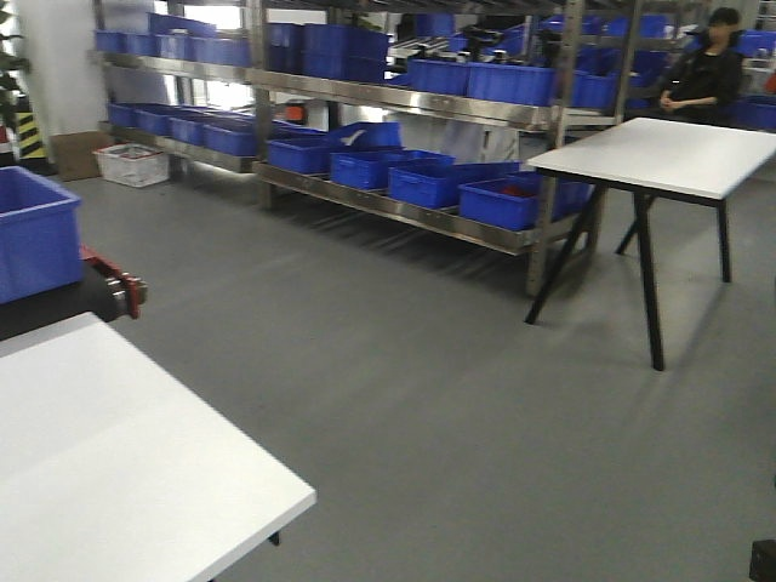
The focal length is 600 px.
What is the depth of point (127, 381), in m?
0.999
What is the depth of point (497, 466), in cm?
183.2
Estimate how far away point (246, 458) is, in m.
0.824
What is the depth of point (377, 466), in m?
1.853
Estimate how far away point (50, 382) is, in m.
0.986
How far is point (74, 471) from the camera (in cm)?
80.1
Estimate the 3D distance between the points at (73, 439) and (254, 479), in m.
0.287
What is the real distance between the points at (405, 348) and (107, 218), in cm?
147.1
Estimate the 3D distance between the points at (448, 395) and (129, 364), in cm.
133.9
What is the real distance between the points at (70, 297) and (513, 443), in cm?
138.5
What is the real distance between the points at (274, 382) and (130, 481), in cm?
142.1
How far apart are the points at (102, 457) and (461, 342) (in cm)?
180.5
